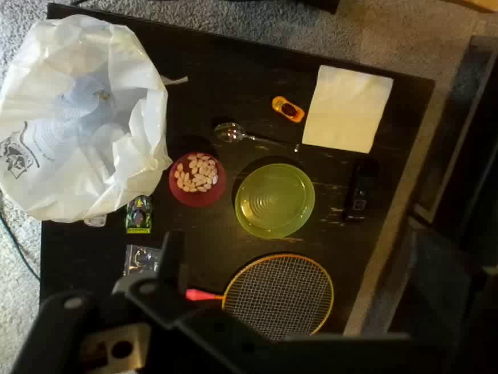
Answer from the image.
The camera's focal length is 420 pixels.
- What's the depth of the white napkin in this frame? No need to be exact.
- 0.88 m
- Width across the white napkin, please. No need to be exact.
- 0.16 m
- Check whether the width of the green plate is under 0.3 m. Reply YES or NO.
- YES
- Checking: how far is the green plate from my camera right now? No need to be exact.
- 0.95 m
